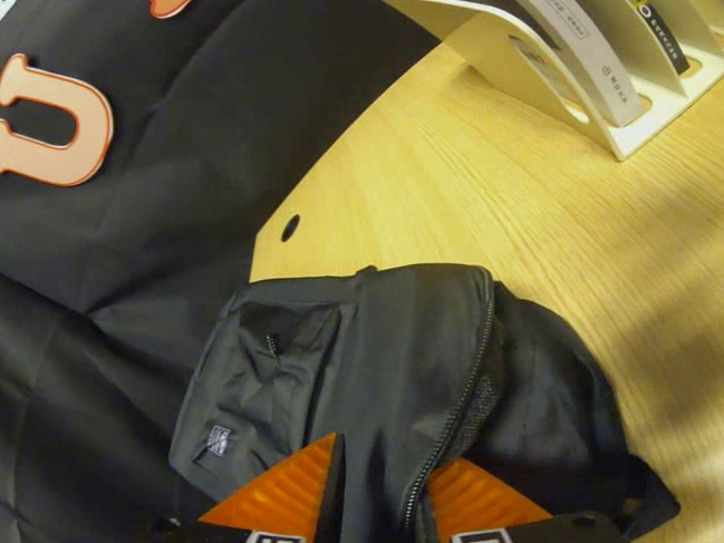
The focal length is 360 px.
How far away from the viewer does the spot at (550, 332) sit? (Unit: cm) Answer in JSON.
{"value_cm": 16.0}
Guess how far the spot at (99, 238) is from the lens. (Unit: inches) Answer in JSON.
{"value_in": 25.8}
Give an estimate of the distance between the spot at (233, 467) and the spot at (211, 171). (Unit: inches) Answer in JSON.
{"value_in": 23.0}
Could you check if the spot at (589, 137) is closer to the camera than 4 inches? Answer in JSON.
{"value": false}
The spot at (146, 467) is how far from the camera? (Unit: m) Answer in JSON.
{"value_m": 0.589}
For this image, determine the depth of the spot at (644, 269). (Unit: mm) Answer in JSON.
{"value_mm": 146}
